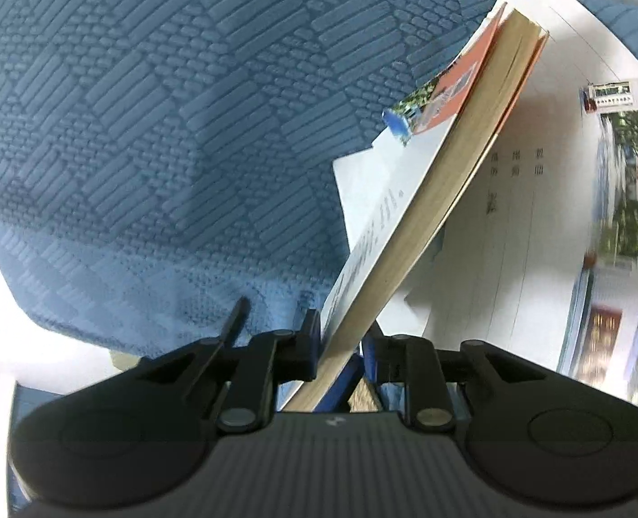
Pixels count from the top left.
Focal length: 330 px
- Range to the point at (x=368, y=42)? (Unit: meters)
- About 0.213 meters.
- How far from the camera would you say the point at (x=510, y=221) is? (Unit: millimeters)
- That's 171 millimeters.
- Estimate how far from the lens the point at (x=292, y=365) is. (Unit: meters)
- Close to 0.094 meters.
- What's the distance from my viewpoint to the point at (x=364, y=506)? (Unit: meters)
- Roughly 0.038 meters from the viewpoint.
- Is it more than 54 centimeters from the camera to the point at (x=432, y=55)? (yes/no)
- No.
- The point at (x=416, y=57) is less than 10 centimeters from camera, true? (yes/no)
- No.
